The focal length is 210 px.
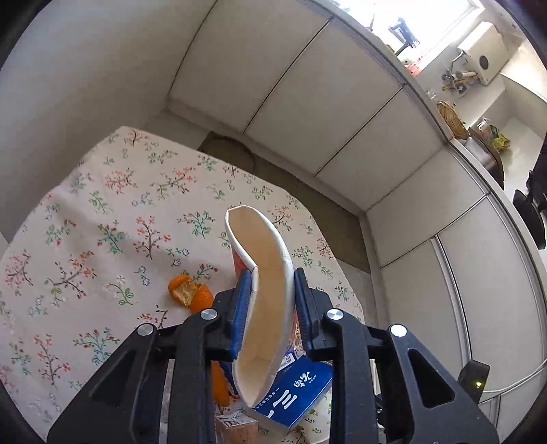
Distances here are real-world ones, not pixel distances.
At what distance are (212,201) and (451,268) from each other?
836 millimetres

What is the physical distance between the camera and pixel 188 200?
0.296 meters

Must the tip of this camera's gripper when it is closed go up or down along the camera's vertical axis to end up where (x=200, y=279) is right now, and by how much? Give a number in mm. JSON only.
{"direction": "down", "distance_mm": 36}

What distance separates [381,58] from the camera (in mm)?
542

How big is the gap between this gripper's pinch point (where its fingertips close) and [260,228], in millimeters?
33

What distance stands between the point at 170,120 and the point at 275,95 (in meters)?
0.480

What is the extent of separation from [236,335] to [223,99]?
89.5cm

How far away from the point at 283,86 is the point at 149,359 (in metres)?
0.864

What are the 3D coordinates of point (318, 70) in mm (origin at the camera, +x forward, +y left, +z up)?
(630, -171, 573)

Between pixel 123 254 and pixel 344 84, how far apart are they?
2.826 feet

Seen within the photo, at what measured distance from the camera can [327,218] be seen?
1.024m

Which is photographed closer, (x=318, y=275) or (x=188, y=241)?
(x=188, y=241)

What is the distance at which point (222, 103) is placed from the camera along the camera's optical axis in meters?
0.758

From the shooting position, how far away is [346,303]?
37.9 centimetres

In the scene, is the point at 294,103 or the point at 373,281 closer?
the point at 294,103

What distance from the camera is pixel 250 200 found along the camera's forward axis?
1.229 feet

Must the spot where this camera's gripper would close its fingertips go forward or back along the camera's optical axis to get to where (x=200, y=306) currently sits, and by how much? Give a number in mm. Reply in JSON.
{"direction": "forward", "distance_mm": 85}

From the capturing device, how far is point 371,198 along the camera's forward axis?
3.518ft

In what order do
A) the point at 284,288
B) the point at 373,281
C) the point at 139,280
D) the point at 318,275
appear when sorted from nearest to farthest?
the point at 284,288 < the point at 139,280 < the point at 318,275 < the point at 373,281

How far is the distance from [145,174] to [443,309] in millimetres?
942

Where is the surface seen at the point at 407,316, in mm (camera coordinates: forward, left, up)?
(659, -539, -373)

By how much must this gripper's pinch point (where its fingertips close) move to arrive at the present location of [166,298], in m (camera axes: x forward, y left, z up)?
(0.081, 0.123, -0.052)

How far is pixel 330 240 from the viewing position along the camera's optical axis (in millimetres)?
937

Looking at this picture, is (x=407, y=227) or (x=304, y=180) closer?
(x=407, y=227)

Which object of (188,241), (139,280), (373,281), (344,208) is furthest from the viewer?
(344,208)

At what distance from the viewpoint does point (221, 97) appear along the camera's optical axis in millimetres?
738

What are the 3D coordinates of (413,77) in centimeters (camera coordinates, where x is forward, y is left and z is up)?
(55.4, -56.7, 59.0)
